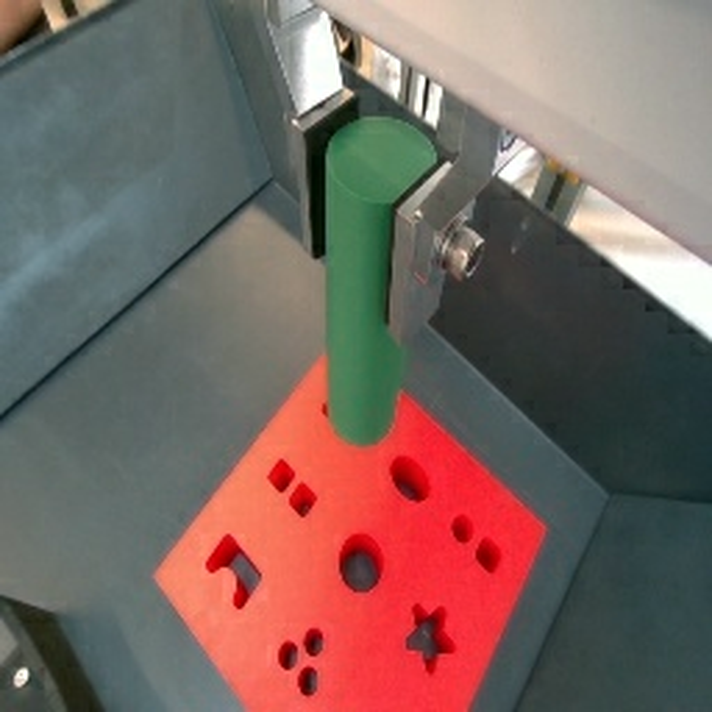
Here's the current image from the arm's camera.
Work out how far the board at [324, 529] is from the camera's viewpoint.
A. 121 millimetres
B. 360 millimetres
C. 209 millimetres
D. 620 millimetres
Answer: B. 360 millimetres
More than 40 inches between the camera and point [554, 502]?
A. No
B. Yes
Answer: A. No
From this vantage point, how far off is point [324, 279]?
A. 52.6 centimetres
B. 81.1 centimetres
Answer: A. 52.6 centimetres
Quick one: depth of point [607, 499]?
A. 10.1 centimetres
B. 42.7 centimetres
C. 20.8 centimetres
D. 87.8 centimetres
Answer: B. 42.7 centimetres
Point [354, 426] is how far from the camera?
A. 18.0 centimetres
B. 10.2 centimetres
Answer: A. 18.0 centimetres
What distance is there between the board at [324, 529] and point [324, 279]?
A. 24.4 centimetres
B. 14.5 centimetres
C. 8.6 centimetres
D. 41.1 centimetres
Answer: A. 24.4 centimetres
